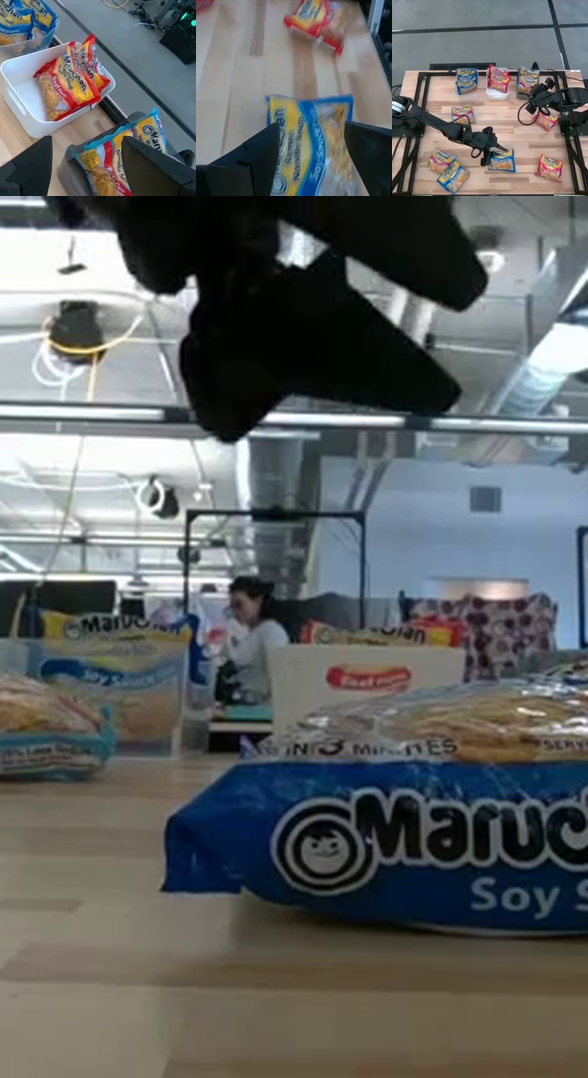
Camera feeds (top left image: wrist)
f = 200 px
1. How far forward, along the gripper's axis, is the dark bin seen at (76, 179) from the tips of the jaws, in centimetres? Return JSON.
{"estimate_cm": 15.8}
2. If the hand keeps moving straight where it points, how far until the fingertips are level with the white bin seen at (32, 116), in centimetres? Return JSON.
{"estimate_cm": 19.5}
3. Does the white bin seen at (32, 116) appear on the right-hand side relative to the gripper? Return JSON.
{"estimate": false}
